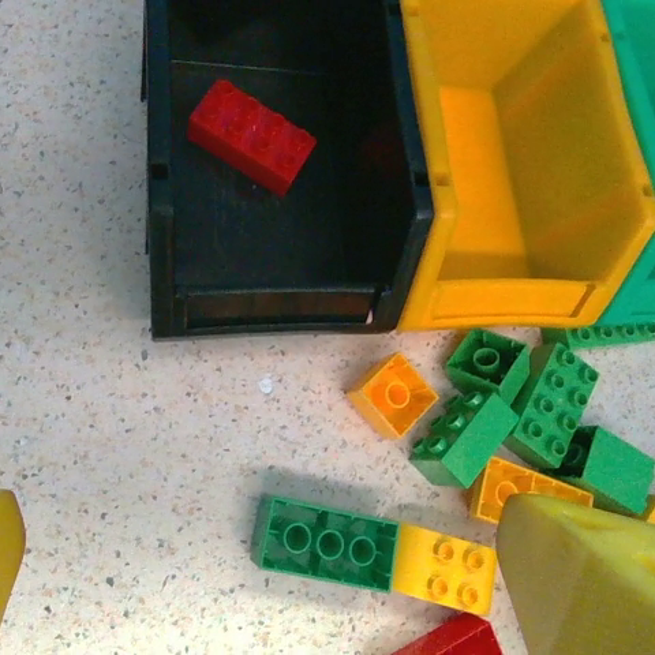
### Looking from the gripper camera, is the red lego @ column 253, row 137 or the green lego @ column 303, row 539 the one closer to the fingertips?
the green lego

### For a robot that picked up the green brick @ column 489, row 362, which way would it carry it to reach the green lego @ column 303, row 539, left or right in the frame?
left

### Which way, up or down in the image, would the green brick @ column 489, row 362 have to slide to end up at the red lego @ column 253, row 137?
up

